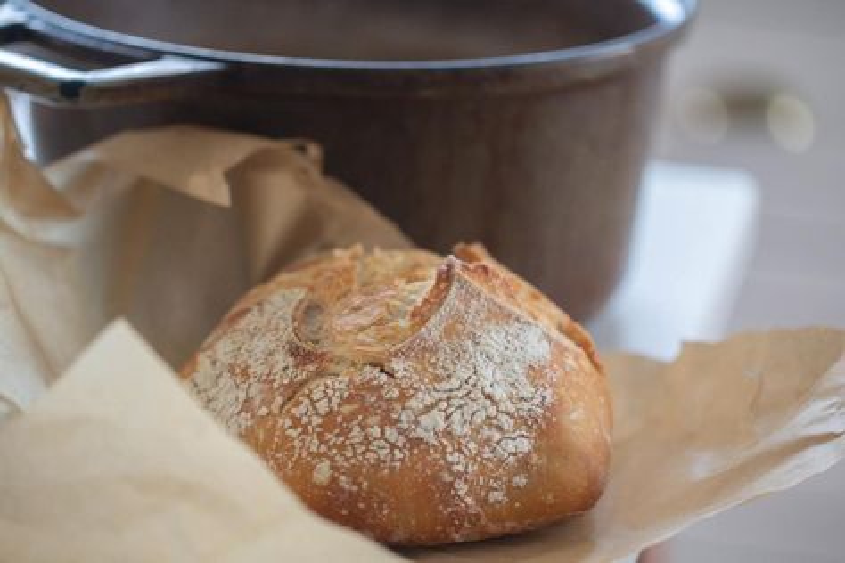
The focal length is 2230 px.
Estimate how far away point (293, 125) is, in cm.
109.4
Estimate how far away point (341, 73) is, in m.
1.06
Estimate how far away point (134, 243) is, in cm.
113.7
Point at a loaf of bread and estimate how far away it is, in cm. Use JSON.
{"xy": [412, 396], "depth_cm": 94.8}
